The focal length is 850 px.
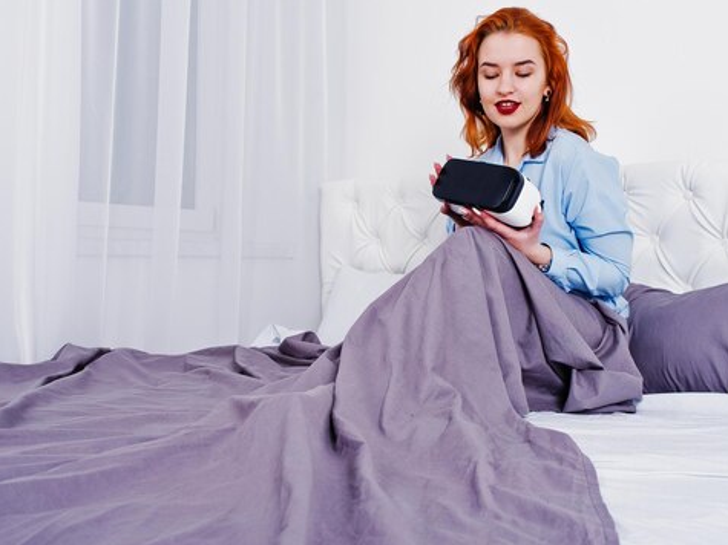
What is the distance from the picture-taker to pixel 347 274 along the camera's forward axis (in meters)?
2.40

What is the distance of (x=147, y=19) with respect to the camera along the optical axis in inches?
84.0

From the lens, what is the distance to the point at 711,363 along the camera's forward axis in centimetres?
150

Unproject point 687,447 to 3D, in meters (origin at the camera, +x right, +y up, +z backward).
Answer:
(0.41, -0.22, -1.08)

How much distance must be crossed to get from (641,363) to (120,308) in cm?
121

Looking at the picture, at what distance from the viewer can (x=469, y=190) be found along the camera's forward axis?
4.81 ft

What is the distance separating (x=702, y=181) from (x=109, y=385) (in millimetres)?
1298

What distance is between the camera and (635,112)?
7.04 feet

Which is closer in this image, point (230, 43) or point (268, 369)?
point (268, 369)

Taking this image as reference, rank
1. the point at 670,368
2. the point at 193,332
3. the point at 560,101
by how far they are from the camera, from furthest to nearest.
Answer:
the point at 193,332, the point at 560,101, the point at 670,368

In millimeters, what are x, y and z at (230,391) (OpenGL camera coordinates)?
(-218, -194, -1393)

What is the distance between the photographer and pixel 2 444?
1010 millimetres

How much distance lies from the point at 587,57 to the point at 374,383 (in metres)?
1.42

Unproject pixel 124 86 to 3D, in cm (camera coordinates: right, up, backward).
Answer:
(-59, 46, -210)

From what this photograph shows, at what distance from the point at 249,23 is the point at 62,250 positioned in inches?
36.2

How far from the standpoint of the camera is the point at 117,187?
210 centimetres

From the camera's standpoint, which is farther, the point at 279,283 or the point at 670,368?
the point at 279,283

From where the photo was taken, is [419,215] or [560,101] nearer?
[560,101]

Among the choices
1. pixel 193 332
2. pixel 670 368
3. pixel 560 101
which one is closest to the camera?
pixel 670 368

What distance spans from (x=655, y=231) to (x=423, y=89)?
0.96 m

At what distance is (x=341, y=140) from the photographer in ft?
9.06

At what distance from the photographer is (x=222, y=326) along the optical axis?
7.50ft

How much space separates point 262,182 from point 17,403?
1.36 m
